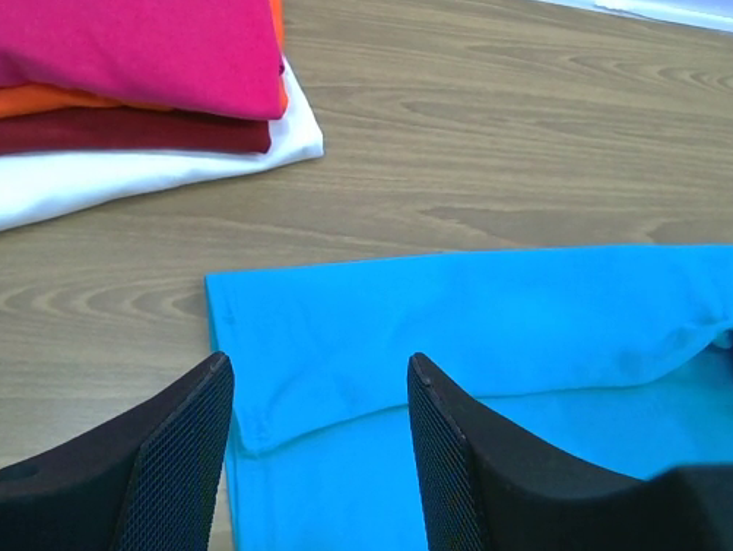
farther one between the spot at pixel column 45, row 63 and the spot at pixel column 146, row 126:
the spot at pixel column 146, row 126
lens-to-spot at pixel column 338, row 487 distance:
0.324 metres
depth of the spot at pixel column 235, row 336:
0.334 metres
the spot at pixel column 121, row 44 camera range:
0.295 metres
viewer distance to the spot at pixel column 282, row 512:
0.312 metres
depth to the spot at pixel column 275, row 496:
0.313 metres
